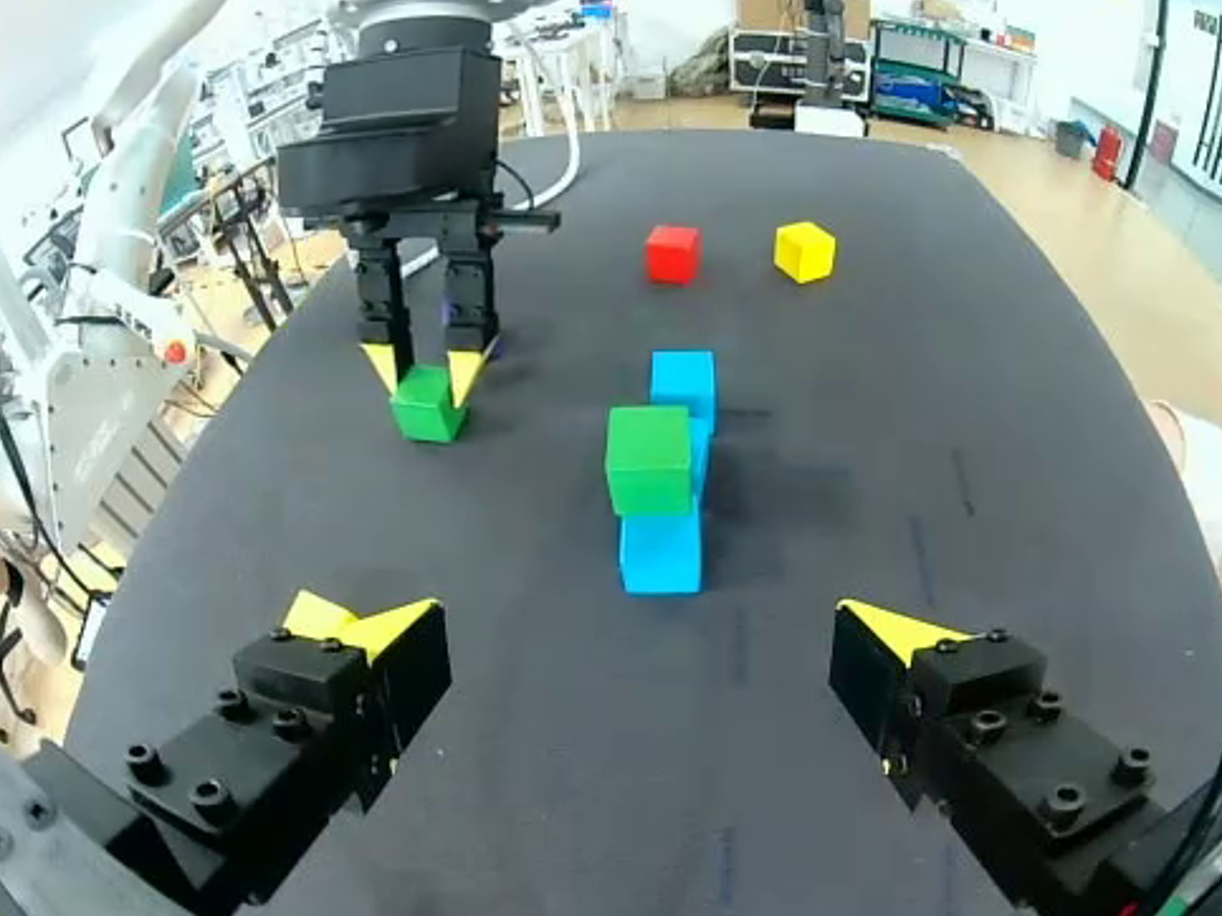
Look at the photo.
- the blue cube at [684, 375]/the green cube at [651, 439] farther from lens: The blue cube
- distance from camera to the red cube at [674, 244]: 13.5 in
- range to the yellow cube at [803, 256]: 13.6 in
